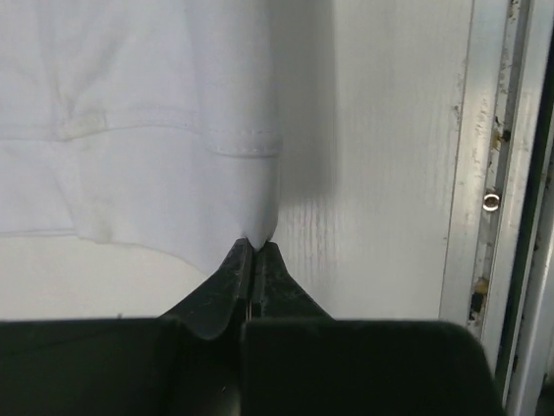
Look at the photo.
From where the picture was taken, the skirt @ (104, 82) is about 204 mm away.
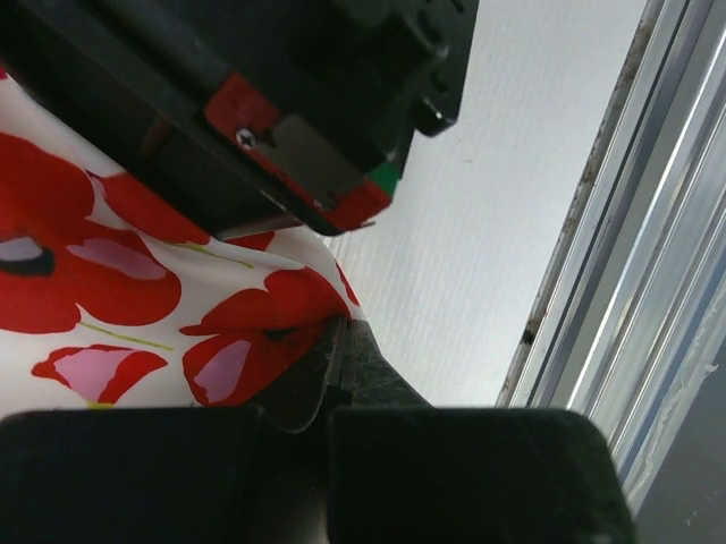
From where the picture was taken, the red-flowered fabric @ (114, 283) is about 118 mm away.
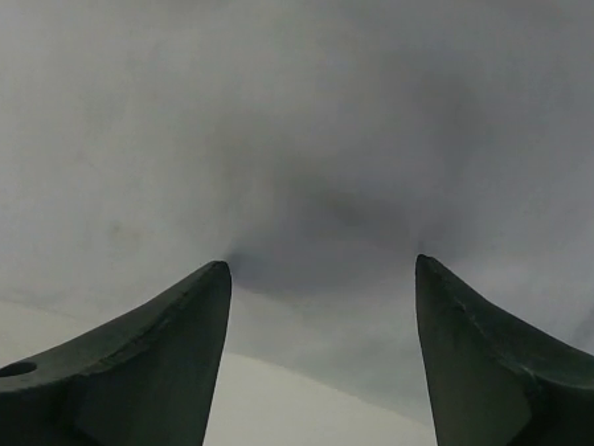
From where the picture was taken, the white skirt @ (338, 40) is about 113 mm away.
